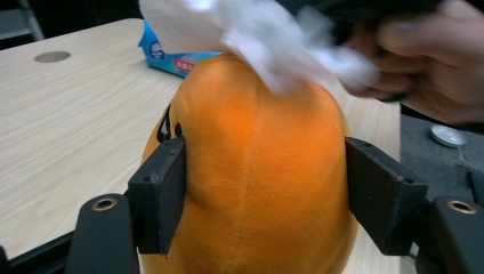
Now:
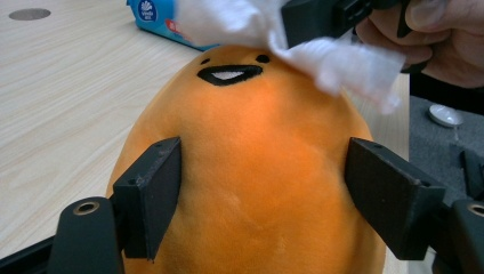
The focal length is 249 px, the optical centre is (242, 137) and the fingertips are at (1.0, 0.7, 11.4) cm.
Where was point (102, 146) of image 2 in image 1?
[117, 176]
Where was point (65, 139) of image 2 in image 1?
[84, 170]
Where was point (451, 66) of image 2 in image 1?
[431, 100]
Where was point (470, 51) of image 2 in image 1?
[447, 85]
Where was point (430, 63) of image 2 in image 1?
[412, 95]
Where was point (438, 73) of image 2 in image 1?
[420, 106]
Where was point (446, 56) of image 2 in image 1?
[426, 89]
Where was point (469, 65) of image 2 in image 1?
[448, 99]
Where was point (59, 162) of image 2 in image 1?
[79, 191]
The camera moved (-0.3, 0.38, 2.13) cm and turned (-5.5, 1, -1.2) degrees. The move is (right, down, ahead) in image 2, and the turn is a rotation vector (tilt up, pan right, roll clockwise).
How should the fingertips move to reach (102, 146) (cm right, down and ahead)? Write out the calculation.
In image 1: (117, 176)
Lens distortion: small
With the camera's turn undone = (117, 176) rotated by (5.5, -1, 1.2) degrees = (112, 149)
Parallax in x = 112 - 102 = 10 px
Pixels from centre = 112 - 242 = -130 px
Depth = (focal length * move right - pixels from centre * move ahead) / parallax = (249 * (-0.3) - (-130) * 2.13) / 10 = (-74.7 - (-276.9)) / 10 = 202.2 / 10 = 20.2 cm
Right of the camera ~ -11.5 cm
Down from the camera ~ 0.8 cm
Offset = (right, down, depth) - fingertips = (-11.5, 0.8, 20.2) - (1.0, 0.7, 11.4) = (-12.5, 0.1, 8.8) cm
Between the fingers? no
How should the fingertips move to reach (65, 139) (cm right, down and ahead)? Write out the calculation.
In image 1: (84, 170)
Lens distortion: small
With the camera's turn undone = (84, 170) rotated by (5.5, -1, 1.2) degrees = (79, 143)
Parallax in x = 79 - 65 = 14 px
Pixels from centre = 79 - 242 = -163 px
Depth = (focal length * move right - pixels from centre * move ahead) / parallax = (249 * (-0.3) - (-163) * 2.13) / 14 = (-74.7 - (-347.19)) / 14 = 272.49 / 14 = 19.5 cm
Right of the camera = (x - centre x) * depth / focal length = (65 - 242) * 19.5 / 249 = -13.9 cm
Down from the camera = (y - centre y) * depth / focal length = (139 - 137) * 19.5 / 249 = 0.2 cm
Offset = (right, down, depth) - fingertips = (-13.9, 0.2, 19.5) - (1.0, 0.7, 11.4) = (-14.9, -0.5, 8.1) cm
Between the fingers? no
